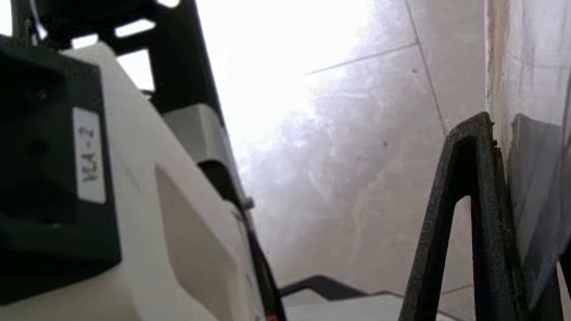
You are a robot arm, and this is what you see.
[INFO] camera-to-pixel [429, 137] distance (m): 1.50
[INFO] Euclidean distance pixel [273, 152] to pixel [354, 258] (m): 0.33
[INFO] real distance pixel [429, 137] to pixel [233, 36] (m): 0.59
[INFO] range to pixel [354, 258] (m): 1.45
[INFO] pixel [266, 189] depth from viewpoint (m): 1.58
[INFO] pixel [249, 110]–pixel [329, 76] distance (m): 0.20
